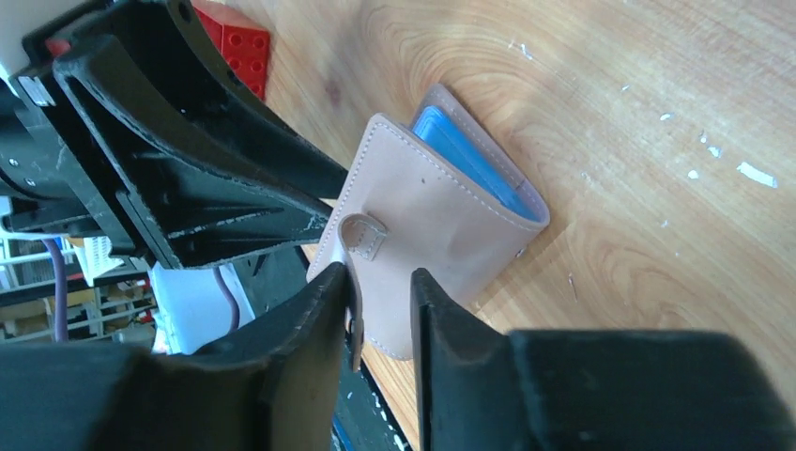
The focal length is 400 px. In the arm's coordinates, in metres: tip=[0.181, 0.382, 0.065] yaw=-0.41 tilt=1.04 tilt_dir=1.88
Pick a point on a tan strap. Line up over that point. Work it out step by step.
Tan strap: at (360, 234)
Where the gripper would land: (377, 271)
Offset right in the image: about -0.022 m
Offset up in the image: about 0.010 m
Image right, in the arm's axes = (cos(yaw), sin(yaw)) = (cos(-0.41), sin(-0.41)) = (0.917, -0.399)
Image up, in the arm's axes = (-sin(yaw), cos(yaw)) = (0.399, 0.917)
Move = offset right * image right + offset up * image up = -0.022 * (0.917, -0.399) + 0.010 * (0.399, 0.917) = (-0.016, 0.018) m
New position = tip + move = (0.181, 0.382) + (-0.016, 0.018) = (0.165, 0.400) m
Length of the move = sqrt((-0.016)^2 + 0.018^2) = 0.024 m
Lined up to begin with (within 0.02 m)? 0.024 >= 0.02, so no
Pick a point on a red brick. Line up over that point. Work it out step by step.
Red brick: at (231, 42)
Where the gripper would land: (377, 271)
Offset right in the image: about -0.178 m
Offset up in the image: about 0.120 m
Image right, in the arm's axes = (cos(yaw), sin(yaw)) = (cos(-0.41), sin(-0.41)) = (0.917, -0.399)
Image up, in the arm's axes = (-sin(yaw), cos(yaw)) = (0.399, 0.917)
Move = offset right * image right + offset up * image up = -0.178 * (0.917, -0.399) + 0.120 * (0.399, 0.917) = (-0.115, 0.181) m
New position = tip + move = (0.181, 0.382) + (-0.115, 0.181) = (0.066, 0.563) m
Length of the move = sqrt((-0.115)^2 + 0.181^2) = 0.214 m
Lined up to begin with (within 0.02 m)? 0.214 >= 0.02, so no
